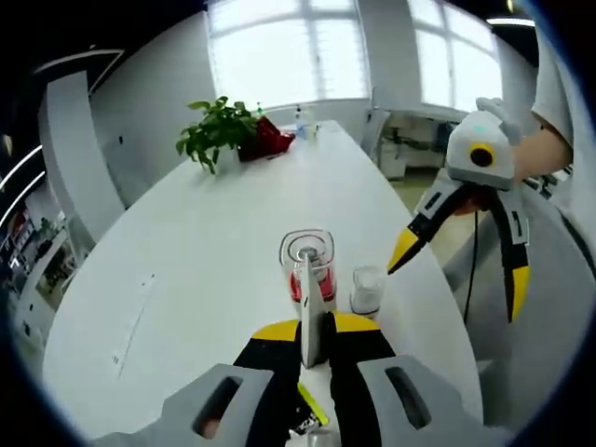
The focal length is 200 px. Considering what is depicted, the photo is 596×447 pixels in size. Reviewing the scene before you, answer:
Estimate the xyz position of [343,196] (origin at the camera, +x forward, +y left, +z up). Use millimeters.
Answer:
(505, -108, 69)

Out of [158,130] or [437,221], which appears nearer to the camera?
[437,221]

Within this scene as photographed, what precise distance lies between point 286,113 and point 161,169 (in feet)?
6.461

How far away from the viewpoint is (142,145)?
202.4cm

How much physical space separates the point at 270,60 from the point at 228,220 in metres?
2.163

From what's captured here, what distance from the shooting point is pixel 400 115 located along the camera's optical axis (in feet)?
5.592

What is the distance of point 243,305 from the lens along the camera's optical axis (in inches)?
11.30

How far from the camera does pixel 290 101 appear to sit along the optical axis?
1.956m

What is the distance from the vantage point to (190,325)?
0.257 meters

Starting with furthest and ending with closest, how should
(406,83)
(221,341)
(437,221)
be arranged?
1. (406,83)
2. (221,341)
3. (437,221)

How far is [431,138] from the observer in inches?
72.11

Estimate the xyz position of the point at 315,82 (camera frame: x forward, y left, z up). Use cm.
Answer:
(182.2, -15.1, 159.7)

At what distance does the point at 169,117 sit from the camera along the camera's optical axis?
188.1 cm

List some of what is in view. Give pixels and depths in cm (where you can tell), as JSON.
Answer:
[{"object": "white table", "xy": [187, 250], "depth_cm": 41.4}, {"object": "white tube", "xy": [311, 303]}, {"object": "potted plant", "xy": [220, 134], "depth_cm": 67.0}]

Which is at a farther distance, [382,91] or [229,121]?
[382,91]

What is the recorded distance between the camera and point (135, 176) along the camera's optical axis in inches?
89.57

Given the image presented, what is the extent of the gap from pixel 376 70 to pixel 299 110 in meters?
1.284

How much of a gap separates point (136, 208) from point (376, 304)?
1058mm
